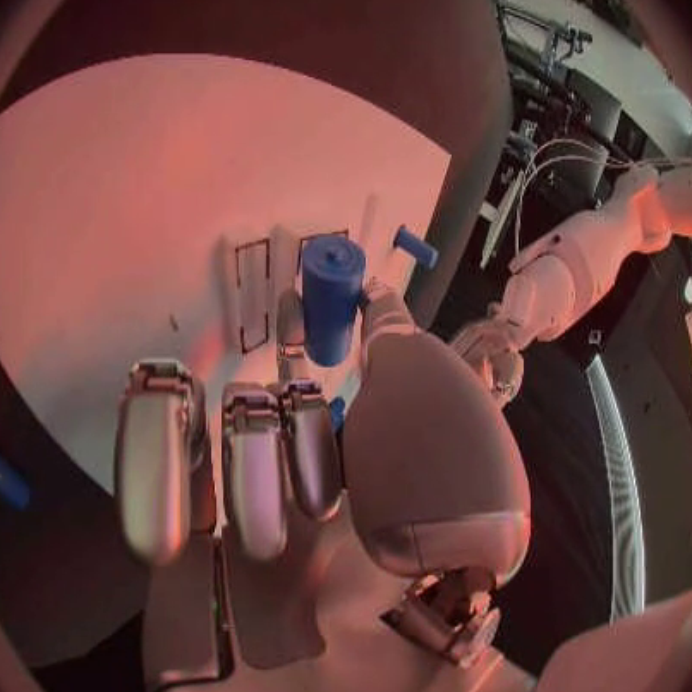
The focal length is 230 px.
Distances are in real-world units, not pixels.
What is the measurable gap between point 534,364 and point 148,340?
194.5cm

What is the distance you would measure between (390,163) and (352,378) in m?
0.236

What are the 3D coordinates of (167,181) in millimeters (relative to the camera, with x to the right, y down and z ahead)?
(-69, -53, 65)

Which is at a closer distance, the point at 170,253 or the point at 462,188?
the point at 170,253

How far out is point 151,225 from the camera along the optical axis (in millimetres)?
69

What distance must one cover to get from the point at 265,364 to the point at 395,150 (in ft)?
0.570

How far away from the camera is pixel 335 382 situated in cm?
29.6

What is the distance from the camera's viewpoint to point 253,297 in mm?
118

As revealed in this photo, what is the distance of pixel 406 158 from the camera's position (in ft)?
0.583

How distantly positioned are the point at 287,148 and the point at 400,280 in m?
0.229

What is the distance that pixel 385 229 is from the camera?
205 millimetres

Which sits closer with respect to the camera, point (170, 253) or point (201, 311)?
point (170, 253)

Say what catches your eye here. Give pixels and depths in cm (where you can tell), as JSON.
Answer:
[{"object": "blue peg", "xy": [416, 246], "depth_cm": 20.9}, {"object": "board", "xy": [138, 205]}, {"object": "blue cylinder", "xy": [330, 291]}]

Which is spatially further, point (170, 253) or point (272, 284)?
point (272, 284)

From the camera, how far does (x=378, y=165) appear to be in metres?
0.157

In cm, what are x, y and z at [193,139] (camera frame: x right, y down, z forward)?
(-5.9, -6.6, 6.5)

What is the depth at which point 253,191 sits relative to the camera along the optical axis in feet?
0.323

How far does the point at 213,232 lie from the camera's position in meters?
0.093
